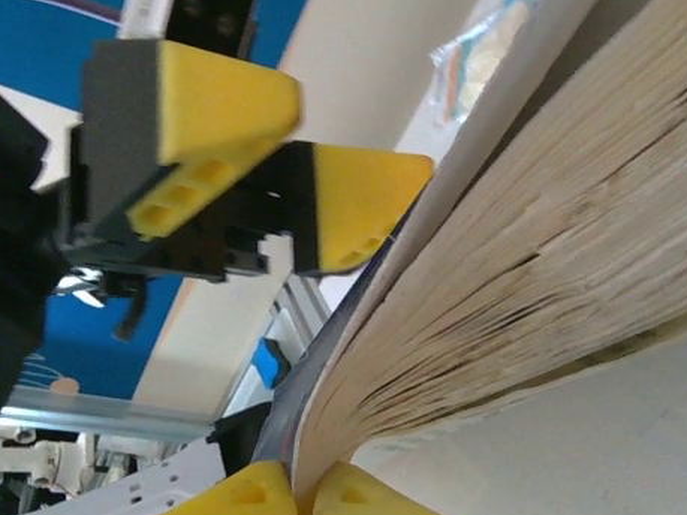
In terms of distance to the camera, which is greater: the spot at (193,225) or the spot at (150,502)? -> My answer is the spot at (150,502).
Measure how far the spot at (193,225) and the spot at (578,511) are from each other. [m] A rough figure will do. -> Around 0.28 meters.
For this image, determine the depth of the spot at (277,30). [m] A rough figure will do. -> That's 0.57 meters.
